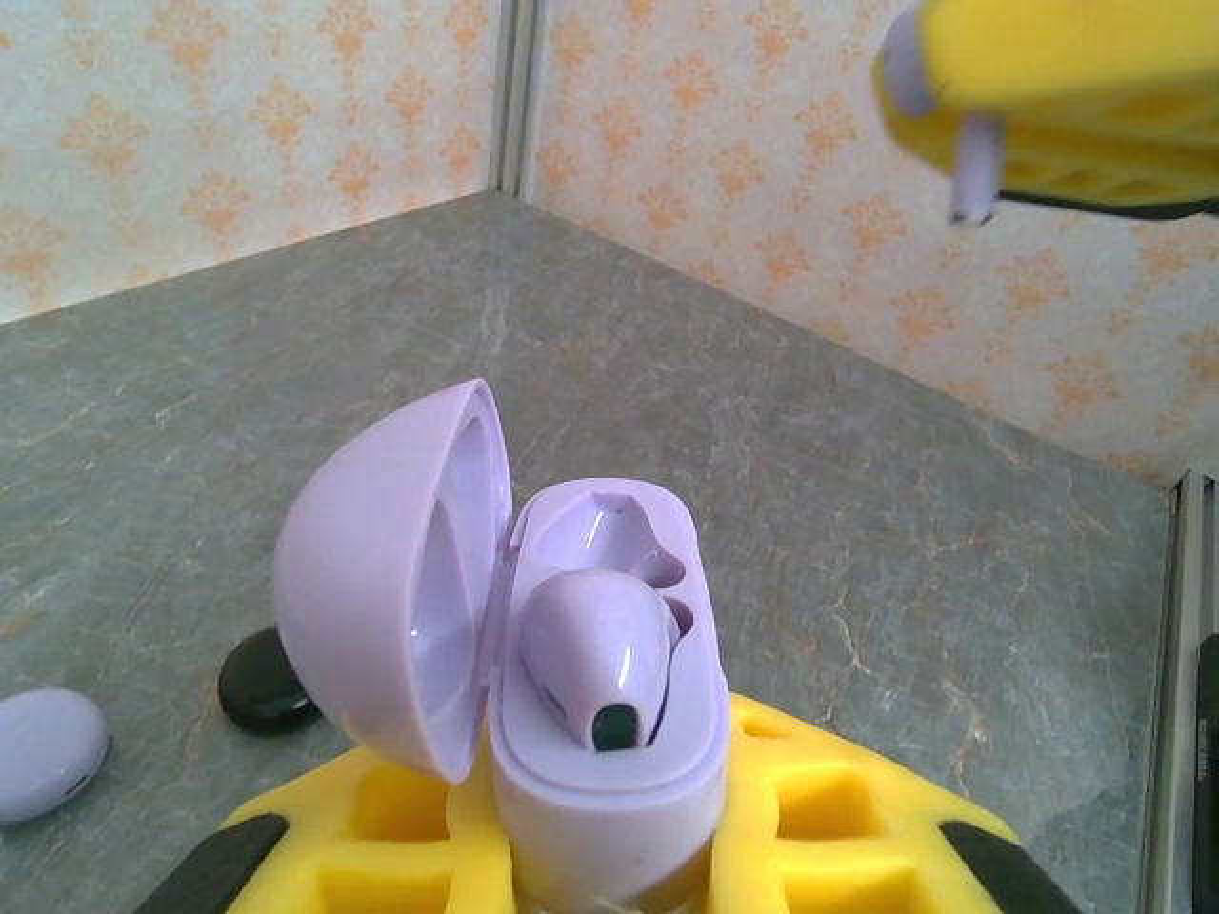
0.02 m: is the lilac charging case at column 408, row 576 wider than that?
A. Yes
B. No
A

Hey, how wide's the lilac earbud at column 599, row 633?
0.012 m

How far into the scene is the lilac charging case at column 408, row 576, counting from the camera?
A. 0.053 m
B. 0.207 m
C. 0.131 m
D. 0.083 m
A

